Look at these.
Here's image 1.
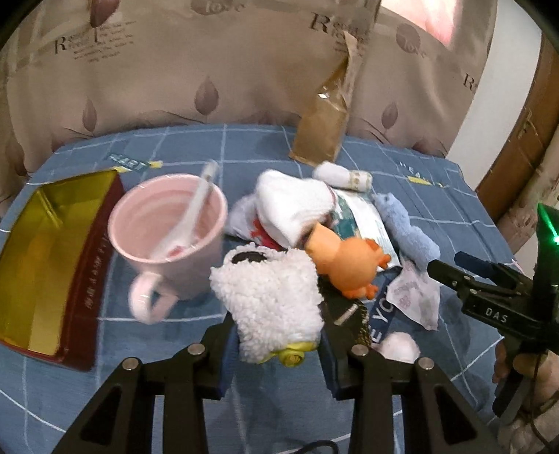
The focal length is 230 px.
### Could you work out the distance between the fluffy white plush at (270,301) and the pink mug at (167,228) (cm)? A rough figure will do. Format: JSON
{"value_cm": 15}

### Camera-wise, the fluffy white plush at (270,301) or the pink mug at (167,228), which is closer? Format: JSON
{"value": "fluffy white plush"}

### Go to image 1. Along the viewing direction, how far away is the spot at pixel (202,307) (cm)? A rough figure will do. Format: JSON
{"value_cm": 18}

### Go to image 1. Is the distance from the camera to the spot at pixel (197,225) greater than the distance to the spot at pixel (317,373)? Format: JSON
{"value": true}

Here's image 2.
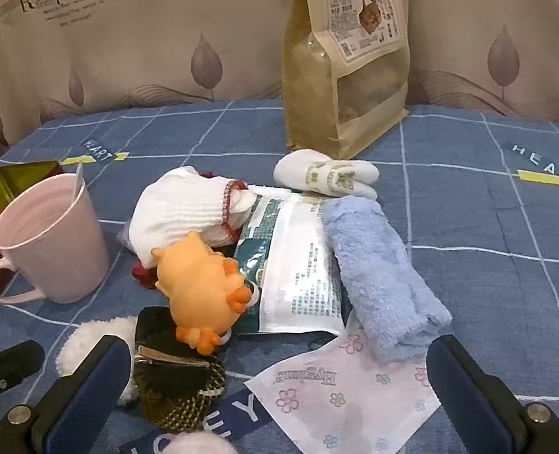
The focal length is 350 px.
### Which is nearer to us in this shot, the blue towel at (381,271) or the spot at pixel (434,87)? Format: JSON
{"value": "blue towel at (381,271)"}

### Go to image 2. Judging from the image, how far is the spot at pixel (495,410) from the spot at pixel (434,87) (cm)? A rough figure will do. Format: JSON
{"value_cm": 48}

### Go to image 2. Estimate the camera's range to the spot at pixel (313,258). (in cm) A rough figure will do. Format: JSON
{"value_cm": 23}

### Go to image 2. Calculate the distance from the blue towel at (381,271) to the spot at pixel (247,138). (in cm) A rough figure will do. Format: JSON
{"value_cm": 29}

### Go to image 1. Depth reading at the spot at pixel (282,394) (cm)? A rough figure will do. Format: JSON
{"value_cm": 14}

